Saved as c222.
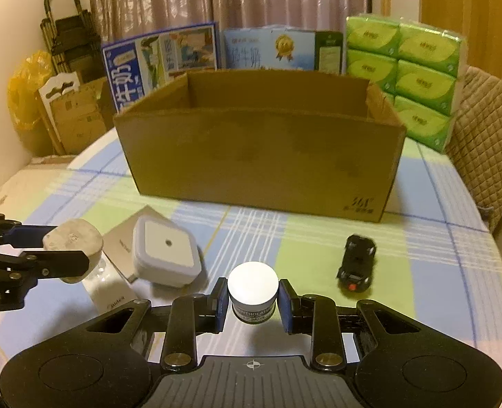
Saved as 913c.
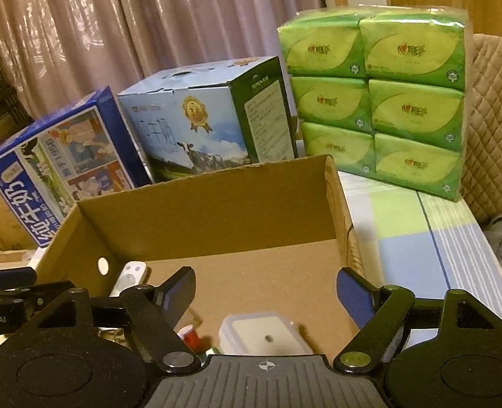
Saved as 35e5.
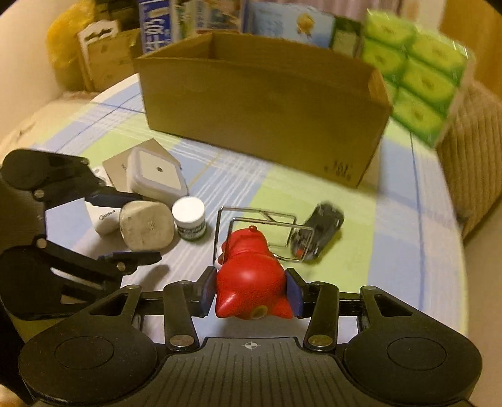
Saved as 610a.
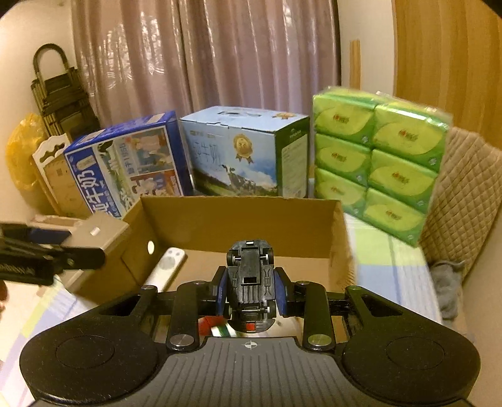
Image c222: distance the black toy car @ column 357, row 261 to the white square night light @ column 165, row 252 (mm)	177
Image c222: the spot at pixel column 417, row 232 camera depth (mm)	272
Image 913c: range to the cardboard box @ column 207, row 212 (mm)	357
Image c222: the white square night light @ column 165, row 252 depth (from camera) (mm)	220
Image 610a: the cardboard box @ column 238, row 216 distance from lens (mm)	368
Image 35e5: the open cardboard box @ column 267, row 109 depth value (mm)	258
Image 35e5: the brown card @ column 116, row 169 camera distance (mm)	277
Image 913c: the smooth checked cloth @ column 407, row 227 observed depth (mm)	358
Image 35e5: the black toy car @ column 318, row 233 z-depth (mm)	222
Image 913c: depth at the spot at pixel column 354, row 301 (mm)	106
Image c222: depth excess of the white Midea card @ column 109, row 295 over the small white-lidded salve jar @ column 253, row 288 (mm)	84
